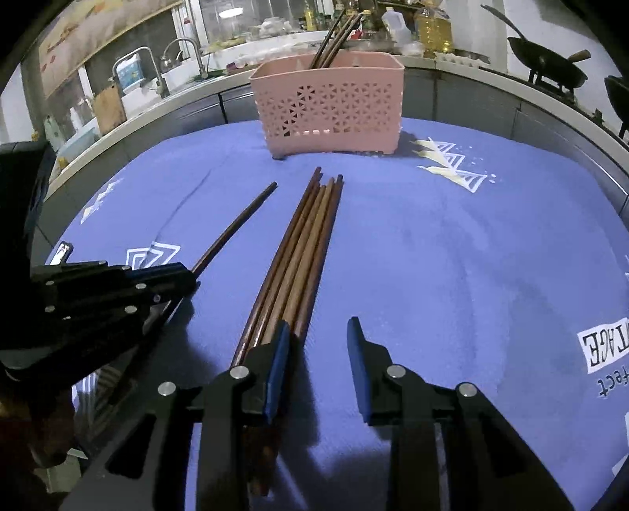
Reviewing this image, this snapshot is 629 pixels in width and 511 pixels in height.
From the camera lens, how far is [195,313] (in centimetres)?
15.0

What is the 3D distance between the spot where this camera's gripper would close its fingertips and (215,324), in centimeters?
6.8

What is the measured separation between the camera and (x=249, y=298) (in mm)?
153

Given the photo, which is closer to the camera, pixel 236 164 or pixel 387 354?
pixel 387 354

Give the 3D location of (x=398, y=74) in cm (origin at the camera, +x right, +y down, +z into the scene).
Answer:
(8.1, -19.3, 17.2)

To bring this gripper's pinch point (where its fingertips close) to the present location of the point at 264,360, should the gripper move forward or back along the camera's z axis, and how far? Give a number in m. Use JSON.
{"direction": "back", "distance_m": 0.042}

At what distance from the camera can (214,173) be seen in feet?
0.878

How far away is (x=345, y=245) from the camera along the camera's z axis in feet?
0.551

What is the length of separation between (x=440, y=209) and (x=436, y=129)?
23.3cm

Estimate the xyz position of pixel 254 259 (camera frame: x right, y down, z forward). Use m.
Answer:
(-0.046, -0.007, 0.172)

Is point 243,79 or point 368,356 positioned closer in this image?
point 368,356

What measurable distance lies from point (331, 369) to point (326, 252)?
0.080m

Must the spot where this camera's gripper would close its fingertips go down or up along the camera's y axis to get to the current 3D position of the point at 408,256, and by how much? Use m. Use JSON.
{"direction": "up", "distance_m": 0.045}

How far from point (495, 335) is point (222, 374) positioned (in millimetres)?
145

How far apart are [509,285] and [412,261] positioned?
0.076 m

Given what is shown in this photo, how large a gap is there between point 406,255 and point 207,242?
6.23 inches

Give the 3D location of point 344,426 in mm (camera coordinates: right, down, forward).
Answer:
(14, 77, 100)

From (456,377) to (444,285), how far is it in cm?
5.9

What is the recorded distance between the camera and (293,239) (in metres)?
0.174

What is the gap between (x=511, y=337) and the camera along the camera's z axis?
10.8 centimetres

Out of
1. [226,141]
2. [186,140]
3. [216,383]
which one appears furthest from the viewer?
[186,140]

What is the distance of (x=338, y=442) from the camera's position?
0.314ft

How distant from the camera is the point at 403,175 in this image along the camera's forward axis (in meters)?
0.212

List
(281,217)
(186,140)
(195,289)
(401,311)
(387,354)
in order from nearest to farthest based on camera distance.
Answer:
(387,354)
(401,311)
(195,289)
(281,217)
(186,140)

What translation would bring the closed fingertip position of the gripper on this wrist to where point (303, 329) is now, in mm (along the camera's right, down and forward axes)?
(-9, -2, 4)

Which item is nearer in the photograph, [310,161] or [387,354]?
[387,354]

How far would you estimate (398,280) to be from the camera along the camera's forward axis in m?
0.146
